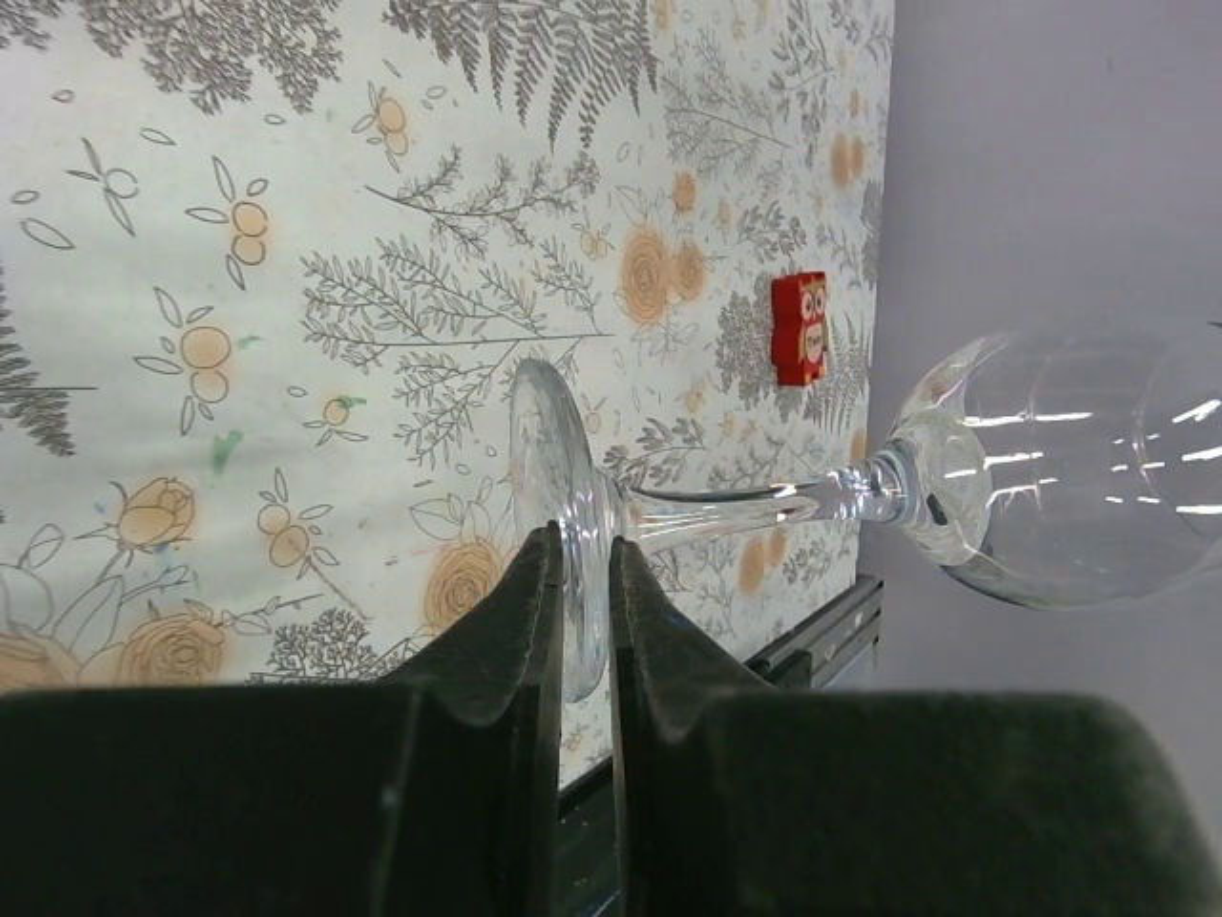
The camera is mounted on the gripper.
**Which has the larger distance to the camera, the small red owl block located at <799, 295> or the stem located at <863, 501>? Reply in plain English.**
Measured from the camera, the farther of the small red owl block located at <799, 295> and the stem located at <863, 501> is the small red owl block.

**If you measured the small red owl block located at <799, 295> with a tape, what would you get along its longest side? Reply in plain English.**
The longest side of the small red owl block located at <799, 295> is approximately 0.071 m.

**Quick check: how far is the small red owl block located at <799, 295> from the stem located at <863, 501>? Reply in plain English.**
The small red owl block located at <799, 295> and the stem located at <863, 501> are 0.324 m apart.

